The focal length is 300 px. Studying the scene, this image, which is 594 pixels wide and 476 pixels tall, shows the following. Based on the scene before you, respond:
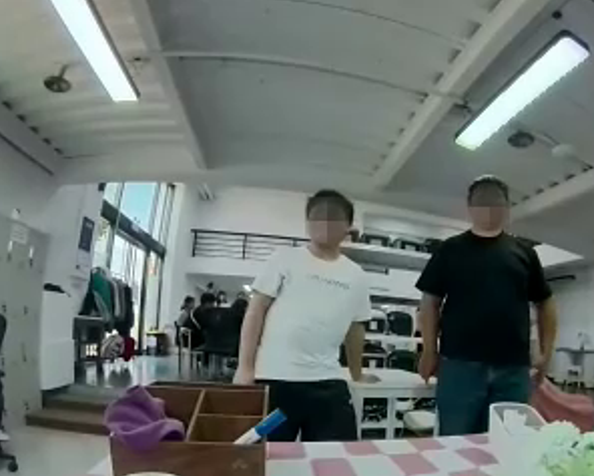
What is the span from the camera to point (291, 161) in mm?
3515

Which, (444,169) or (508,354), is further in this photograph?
(444,169)

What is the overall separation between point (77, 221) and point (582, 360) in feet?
25.31

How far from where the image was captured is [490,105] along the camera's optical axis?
1.76 metres

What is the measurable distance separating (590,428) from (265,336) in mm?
2336

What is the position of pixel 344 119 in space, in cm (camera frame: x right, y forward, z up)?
(39.3, 279.5, 107.4)

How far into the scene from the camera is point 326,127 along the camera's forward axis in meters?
2.94

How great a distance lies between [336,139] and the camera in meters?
3.08

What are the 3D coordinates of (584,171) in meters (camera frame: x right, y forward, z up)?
(2.903, 2.476, 0.955)

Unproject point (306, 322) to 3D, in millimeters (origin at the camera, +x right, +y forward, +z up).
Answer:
(30, 1147, -321)

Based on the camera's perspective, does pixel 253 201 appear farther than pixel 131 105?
Yes

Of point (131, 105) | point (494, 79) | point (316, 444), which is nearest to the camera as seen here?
point (316, 444)

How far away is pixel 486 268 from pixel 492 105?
1.30 metres

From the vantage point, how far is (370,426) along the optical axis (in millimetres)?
2000

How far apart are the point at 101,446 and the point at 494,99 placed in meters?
3.70

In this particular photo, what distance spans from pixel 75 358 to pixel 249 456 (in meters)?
4.14

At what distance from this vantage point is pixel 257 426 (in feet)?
1.00

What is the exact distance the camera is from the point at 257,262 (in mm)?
5209

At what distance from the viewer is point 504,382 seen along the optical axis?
0.88m

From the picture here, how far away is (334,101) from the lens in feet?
8.48

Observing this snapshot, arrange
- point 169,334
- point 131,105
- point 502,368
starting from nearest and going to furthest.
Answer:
1. point 502,368
2. point 131,105
3. point 169,334

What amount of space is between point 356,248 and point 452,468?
255.7 cm

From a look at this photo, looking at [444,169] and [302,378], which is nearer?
[302,378]
